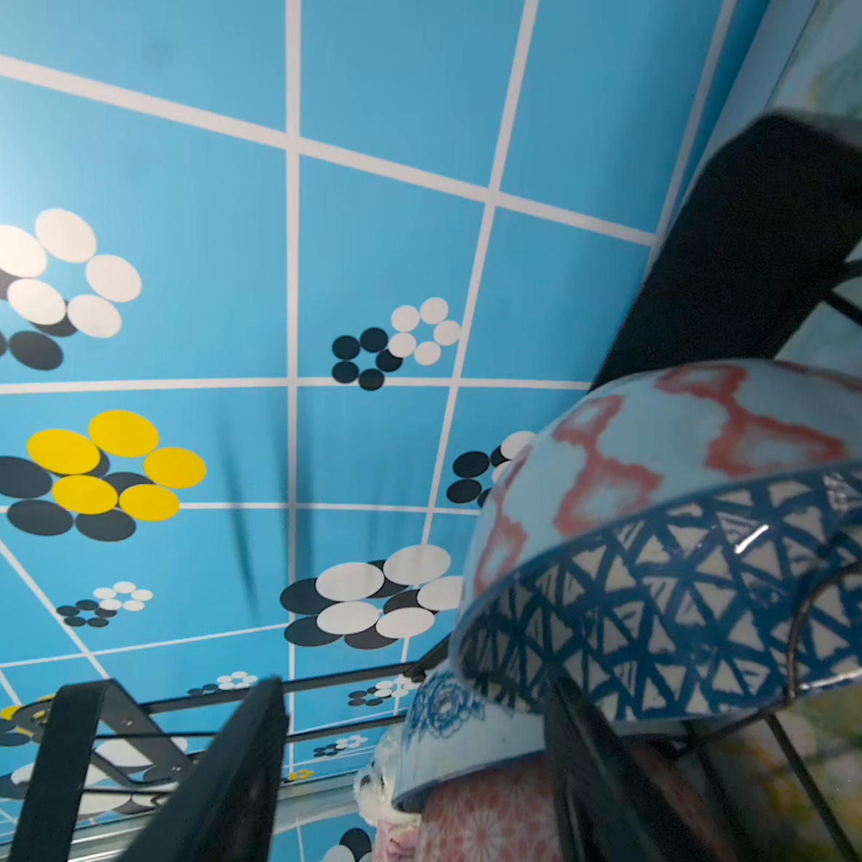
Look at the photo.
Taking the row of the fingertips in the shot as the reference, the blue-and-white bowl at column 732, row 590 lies above it.
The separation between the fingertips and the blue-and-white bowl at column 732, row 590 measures 0.11 m.
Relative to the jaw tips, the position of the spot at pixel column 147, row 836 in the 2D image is lower.
